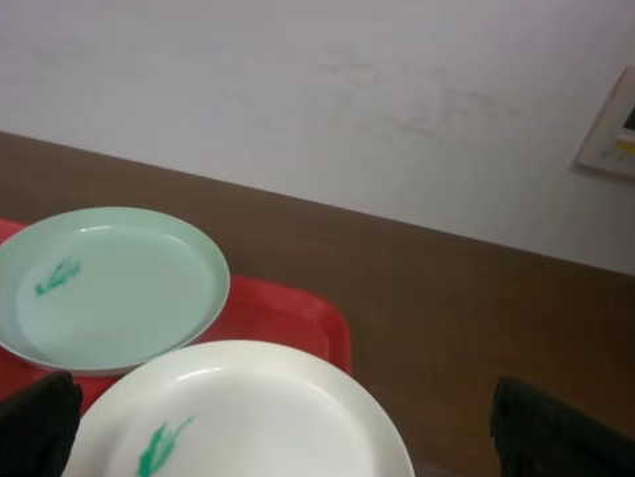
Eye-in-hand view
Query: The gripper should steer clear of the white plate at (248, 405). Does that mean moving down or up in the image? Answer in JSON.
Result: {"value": "up"}
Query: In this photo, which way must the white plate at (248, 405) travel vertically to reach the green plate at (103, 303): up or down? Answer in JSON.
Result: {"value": "up"}
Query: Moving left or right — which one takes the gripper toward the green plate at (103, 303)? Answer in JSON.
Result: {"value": "left"}
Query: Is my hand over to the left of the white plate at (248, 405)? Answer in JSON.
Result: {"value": false}
